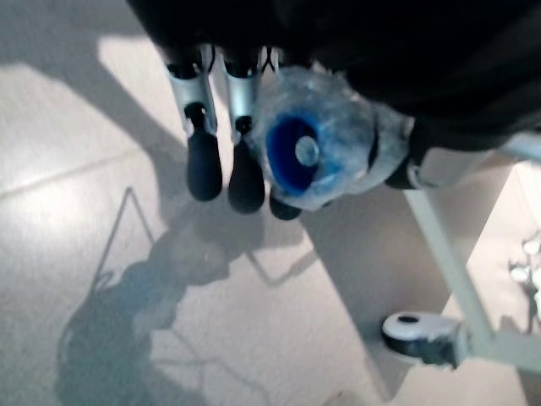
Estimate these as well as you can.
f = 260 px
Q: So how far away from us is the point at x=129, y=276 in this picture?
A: 0.360 meters or so.
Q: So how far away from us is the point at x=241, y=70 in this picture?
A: 0.119 meters or so.
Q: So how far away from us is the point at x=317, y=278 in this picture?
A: 0.516 meters or so.
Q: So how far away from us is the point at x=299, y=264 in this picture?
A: 0.498 meters or so.
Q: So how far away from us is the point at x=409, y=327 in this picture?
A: 0.550 meters or so.
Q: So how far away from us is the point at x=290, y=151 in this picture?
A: 0.142 meters or so.
